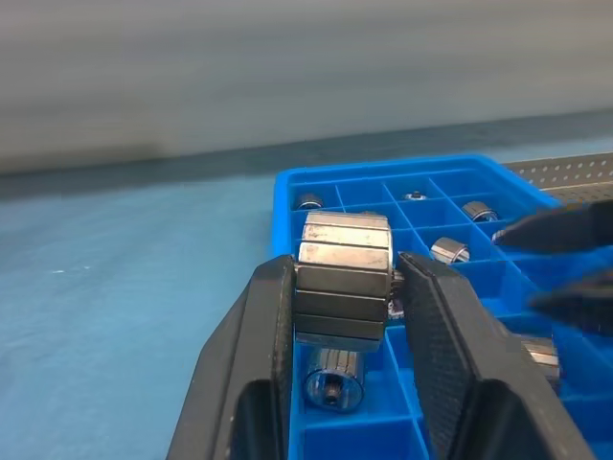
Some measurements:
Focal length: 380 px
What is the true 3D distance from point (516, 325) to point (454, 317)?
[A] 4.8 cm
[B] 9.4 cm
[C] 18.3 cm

C

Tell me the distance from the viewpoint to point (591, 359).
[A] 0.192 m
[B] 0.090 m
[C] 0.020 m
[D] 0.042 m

A

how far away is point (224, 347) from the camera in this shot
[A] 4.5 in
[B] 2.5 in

B

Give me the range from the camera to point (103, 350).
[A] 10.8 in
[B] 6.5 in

A

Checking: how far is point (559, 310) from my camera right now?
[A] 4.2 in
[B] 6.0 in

B

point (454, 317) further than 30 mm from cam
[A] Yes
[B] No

A

